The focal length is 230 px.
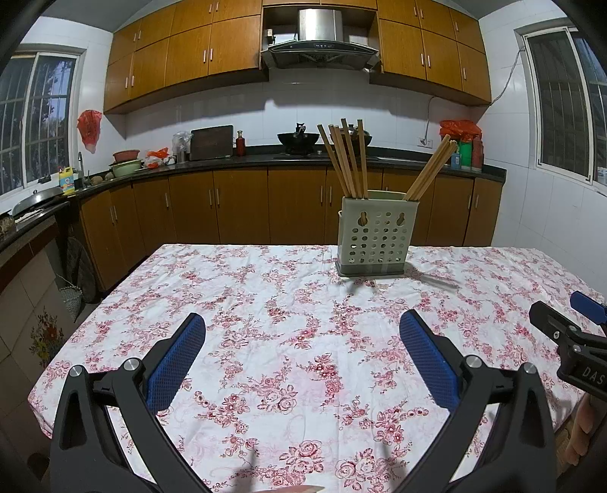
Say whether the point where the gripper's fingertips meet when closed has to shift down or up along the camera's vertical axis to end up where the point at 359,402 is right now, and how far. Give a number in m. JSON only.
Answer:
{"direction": "down", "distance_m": 0.123}

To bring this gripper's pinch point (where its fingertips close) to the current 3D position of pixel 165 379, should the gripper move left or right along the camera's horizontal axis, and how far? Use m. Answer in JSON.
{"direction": "left", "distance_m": 0.052}

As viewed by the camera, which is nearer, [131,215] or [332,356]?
[332,356]

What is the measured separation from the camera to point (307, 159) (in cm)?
146.6

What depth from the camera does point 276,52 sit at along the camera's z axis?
4.136 ft

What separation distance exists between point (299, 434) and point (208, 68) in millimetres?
2074

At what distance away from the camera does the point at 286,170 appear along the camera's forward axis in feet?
4.83

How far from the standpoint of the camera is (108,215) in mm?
1248

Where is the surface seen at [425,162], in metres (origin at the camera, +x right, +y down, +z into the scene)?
(1.115, -0.766, 1.825)

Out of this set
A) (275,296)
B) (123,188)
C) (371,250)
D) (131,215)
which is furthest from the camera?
(131,215)

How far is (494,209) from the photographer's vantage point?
1514 millimetres

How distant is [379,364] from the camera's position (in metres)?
0.24

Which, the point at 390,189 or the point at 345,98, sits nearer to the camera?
the point at 390,189

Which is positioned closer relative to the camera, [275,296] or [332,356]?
[332,356]

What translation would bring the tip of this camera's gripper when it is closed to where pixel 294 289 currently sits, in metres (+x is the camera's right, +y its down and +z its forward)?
(-0.014, 0.037, 0.256)

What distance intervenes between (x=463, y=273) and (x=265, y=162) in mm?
1335

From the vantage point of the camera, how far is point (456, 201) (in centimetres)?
151.2

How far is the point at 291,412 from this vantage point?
185mm

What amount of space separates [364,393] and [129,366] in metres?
0.22

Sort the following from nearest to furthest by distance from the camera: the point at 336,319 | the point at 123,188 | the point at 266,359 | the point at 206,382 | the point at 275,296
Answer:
the point at 206,382
the point at 266,359
the point at 336,319
the point at 275,296
the point at 123,188

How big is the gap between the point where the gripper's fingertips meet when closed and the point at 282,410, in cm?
13.9

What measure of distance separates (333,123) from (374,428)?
2108 mm

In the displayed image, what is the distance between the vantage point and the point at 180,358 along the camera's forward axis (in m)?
0.08

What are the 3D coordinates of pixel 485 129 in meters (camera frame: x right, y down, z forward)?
(1.756, -1.127, 1.520)

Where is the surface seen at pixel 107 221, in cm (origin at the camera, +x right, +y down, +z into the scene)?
(-140.6, -17.7, 123.9)

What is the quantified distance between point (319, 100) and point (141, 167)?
184.0 centimetres

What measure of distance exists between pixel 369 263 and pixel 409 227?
0.10 meters
